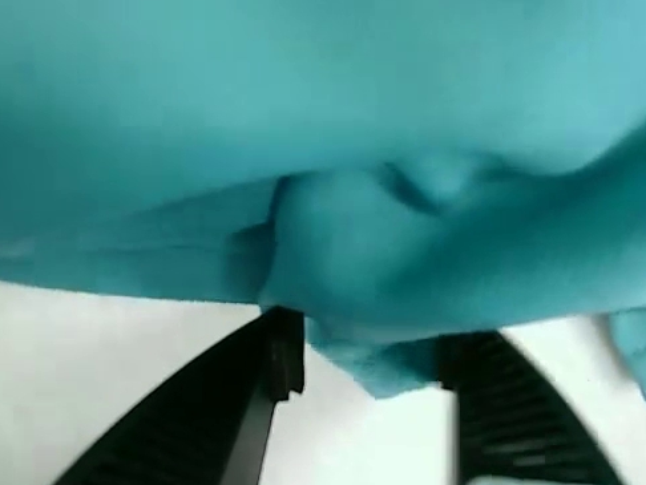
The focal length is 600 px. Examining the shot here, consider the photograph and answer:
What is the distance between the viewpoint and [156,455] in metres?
0.088

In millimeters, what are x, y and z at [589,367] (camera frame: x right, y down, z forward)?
(65, 31, 147)

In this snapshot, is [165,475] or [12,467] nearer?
[165,475]

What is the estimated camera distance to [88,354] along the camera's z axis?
0.483 ft

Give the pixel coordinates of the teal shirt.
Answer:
(332, 72)

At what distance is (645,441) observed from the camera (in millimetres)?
157

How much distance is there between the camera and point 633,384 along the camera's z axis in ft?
0.490

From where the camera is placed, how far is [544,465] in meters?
0.084

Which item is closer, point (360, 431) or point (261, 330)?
point (261, 330)

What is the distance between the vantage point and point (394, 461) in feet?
0.534

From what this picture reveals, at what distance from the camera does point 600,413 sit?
15.3 cm

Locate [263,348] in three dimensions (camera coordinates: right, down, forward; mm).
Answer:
(-11, 20, 115)

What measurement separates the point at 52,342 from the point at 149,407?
6.1 cm

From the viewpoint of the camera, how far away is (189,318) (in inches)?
5.63

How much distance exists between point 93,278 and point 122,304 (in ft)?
0.068

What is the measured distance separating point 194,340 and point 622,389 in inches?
4.19

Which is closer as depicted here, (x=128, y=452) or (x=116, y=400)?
(x=128, y=452)
